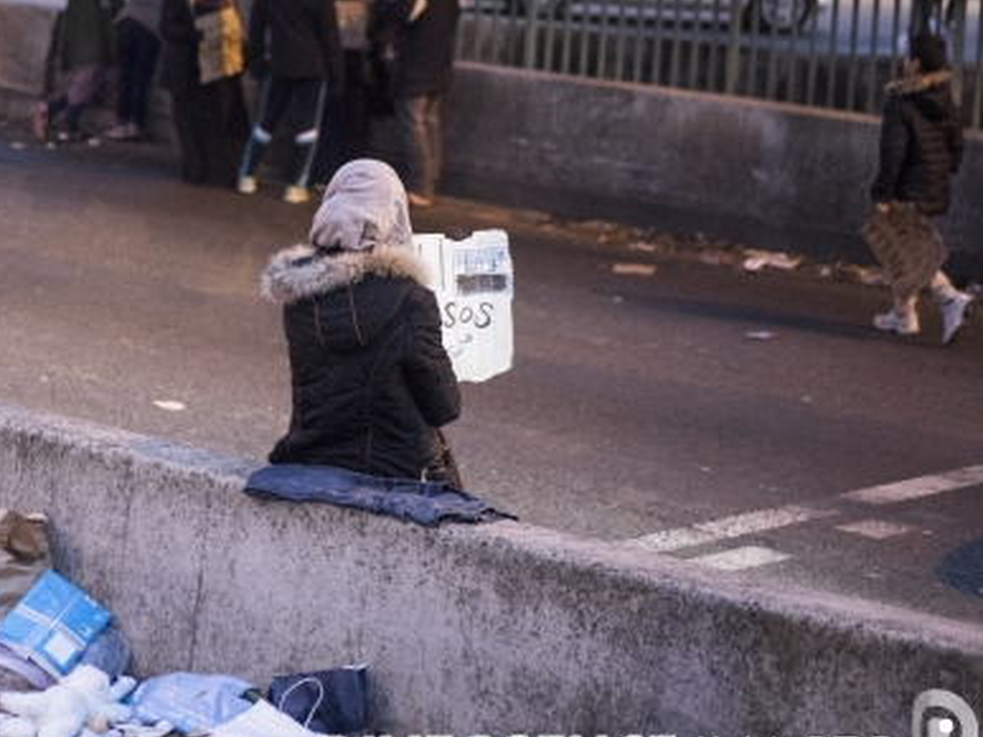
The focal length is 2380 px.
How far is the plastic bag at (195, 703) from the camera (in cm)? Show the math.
Edges: (132, 695), (254, 703)
Physical size ≈ 31.1 cm
Size in the image = √((254 - 132)² + (703 - 695)²) = 122 px
Depth = focal length · physical size / size in the image = 2380 · 31.1 / 122 = 606.7 cm
